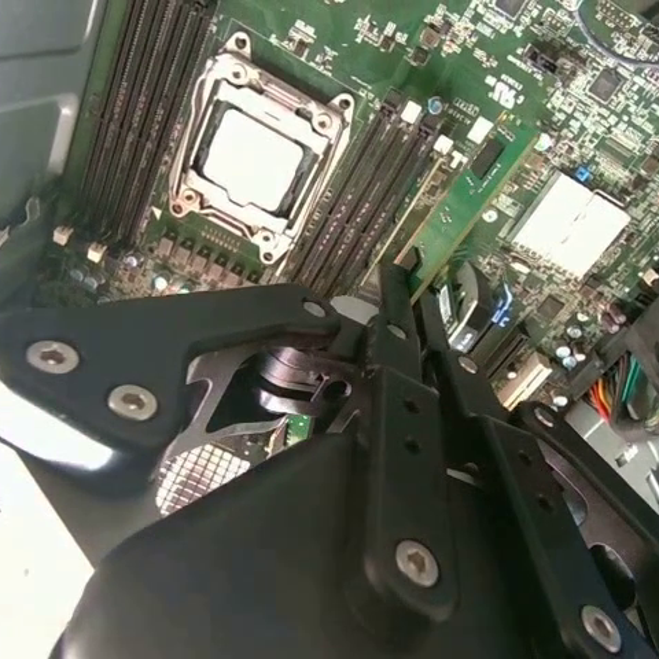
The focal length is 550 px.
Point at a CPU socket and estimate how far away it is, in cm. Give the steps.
Pixel: (261, 147)
Endpoints: (213, 222), (287, 84)
Size in pixels = sqrt((287 - 213)**2 + (222 - 84)**2) = 157 px
True size ~ 8.4 cm
Depth = focal length * true size / size in pixels = 550 * 8.4 / 157 = 29.4 cm
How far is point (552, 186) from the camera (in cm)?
27.0
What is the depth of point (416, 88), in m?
0.262
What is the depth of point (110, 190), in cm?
29.9
